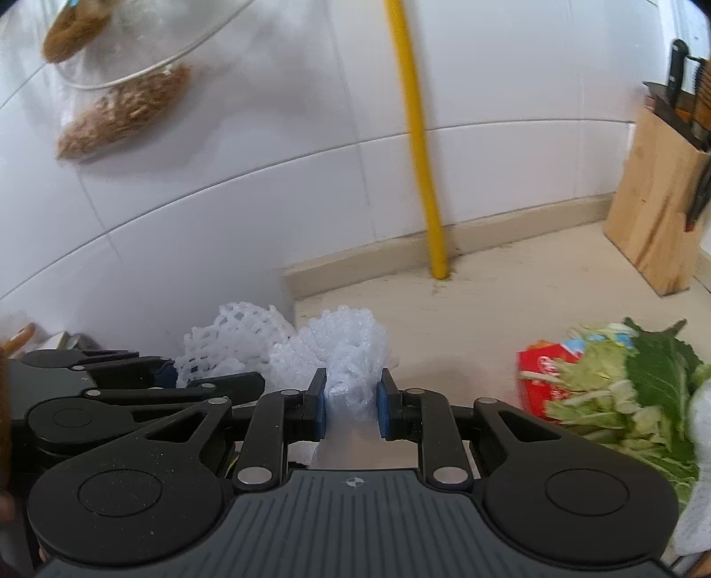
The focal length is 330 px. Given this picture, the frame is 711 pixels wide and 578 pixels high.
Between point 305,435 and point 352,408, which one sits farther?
point 352,408

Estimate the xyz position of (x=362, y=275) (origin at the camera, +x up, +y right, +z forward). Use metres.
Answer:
(0.035, 0.001, 0.425)

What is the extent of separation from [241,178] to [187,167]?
2.57 inches

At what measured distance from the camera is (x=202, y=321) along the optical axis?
1.427ft

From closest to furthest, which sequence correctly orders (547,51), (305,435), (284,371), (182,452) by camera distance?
(182,452), (305,435), (284,371), (547,51)

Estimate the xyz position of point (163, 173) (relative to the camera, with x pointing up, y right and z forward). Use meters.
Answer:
(0.147, -0.225, 0.307)

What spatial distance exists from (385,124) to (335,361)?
30.2 centimetres

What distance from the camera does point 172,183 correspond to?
317 mm

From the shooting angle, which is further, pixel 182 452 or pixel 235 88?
pixel 235 88

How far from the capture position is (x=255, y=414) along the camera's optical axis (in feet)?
0.270

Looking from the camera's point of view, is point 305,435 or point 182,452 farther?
point 305,435

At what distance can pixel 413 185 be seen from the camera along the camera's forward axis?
38.1 cm

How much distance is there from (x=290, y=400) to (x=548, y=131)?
0.463 metres

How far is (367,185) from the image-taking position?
0.372m

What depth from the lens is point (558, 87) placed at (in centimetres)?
31.8

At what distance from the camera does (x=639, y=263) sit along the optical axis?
0.335 metres

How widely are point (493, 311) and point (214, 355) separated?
28.4cm

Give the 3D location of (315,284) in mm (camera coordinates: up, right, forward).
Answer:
(24, -59, 421)

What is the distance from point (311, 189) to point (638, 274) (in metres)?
0.446

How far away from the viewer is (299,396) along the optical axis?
10.3cm

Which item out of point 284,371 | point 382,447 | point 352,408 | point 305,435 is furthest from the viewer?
point 382,447

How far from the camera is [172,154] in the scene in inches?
11.69

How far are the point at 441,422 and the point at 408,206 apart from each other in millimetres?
352
